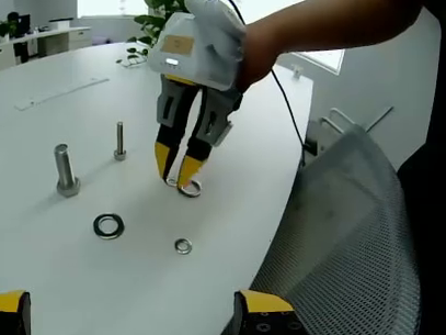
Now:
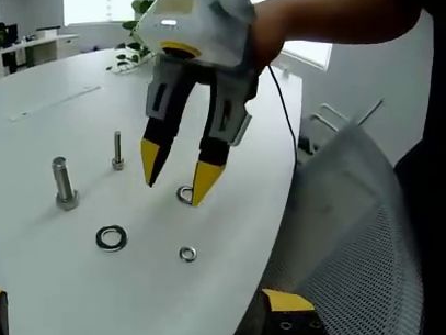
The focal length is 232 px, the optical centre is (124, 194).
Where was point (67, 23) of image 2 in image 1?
[80, 15]
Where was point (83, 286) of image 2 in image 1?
[77, 271]
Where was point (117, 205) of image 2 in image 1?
[117, 195]
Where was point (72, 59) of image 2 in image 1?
[83, 51]
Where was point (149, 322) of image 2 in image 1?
[139, 310]
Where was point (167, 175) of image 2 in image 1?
hidden
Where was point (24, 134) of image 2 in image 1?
[31, 122]
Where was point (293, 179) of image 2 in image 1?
[296, 180]
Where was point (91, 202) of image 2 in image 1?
[91, 190]
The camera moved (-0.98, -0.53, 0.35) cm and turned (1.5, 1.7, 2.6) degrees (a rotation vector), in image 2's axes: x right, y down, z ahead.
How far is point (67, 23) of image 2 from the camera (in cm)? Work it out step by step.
Match in image 1: (80, 15)
Lens distortion: too large to triangulate
Depth by eye ~ 315.0 cm
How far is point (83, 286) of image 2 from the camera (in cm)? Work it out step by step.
Match in image 1: (77, 271)
Lens distortion: too large to triangulate
Depth by eye ~ 21.2 cm
